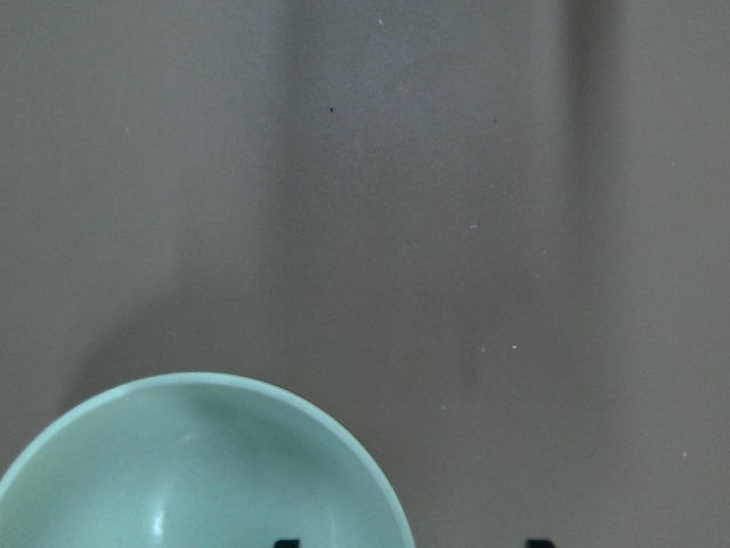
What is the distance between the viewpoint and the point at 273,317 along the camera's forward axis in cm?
21.7

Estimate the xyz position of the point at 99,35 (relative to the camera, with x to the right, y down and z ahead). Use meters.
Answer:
(-0.113, -0.100, 0.223)

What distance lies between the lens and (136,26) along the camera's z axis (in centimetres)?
22.4

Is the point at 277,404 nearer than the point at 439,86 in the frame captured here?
Yes

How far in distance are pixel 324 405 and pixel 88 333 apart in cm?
10.1

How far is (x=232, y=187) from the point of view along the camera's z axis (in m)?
0.220

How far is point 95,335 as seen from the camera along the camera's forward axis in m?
0.215

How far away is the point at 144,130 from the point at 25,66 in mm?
58

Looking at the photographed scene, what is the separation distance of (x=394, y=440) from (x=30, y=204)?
17.9cm

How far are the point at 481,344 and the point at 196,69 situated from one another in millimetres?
166

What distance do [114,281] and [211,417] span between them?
0.241ft

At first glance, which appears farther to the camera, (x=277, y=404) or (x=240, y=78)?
(x=240, y=78)

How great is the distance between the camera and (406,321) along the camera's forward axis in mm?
218

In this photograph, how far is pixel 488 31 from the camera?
0.227 meters

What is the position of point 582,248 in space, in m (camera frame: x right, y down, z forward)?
(0.091, -0.010, 0.222)

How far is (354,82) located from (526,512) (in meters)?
0.192

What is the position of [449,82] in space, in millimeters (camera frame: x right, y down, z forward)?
(36, -81, 225)

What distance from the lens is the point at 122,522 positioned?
197mm

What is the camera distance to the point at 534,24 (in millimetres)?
227

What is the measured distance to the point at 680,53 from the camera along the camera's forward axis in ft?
0.747
